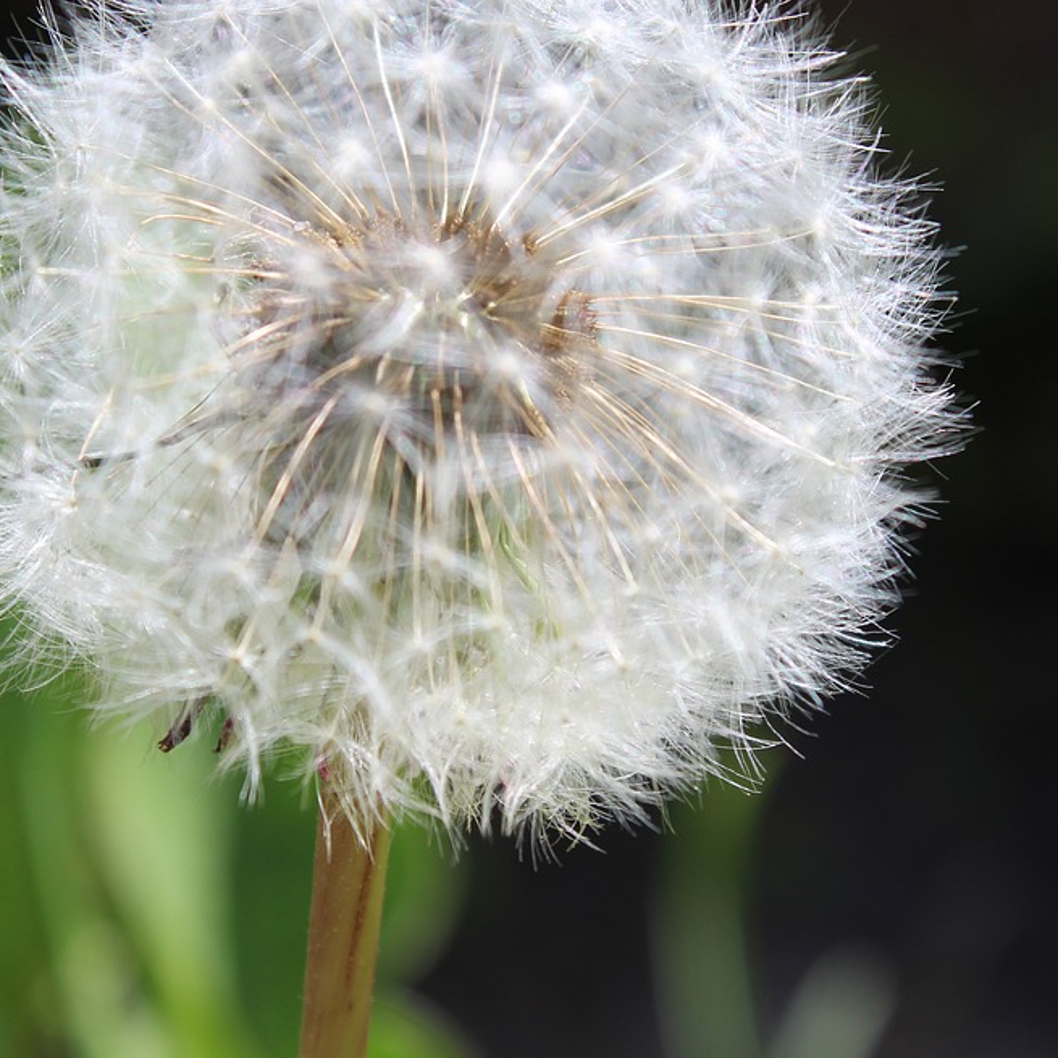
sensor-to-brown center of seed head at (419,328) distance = 4.9 inches.
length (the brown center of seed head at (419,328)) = 0.6 inches.
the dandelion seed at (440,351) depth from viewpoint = 4.9 inches.
